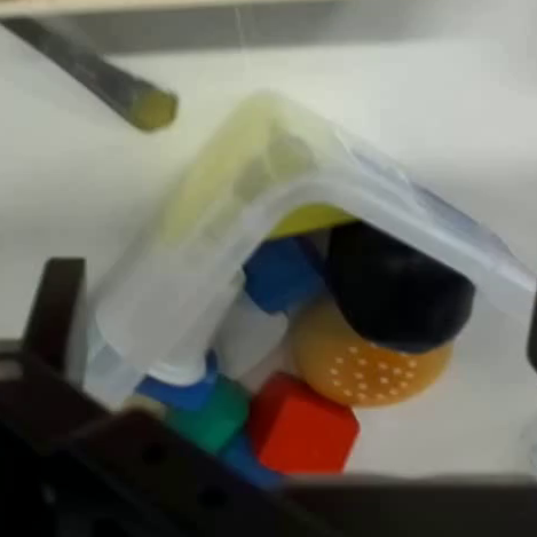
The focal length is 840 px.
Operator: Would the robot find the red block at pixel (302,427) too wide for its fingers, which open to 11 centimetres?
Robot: No.
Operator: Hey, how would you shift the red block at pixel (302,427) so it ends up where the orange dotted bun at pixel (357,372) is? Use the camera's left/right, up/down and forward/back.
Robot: Right: 2.1 centimetres / up: 2.8 centimetres / back: 1.6 centimetres.
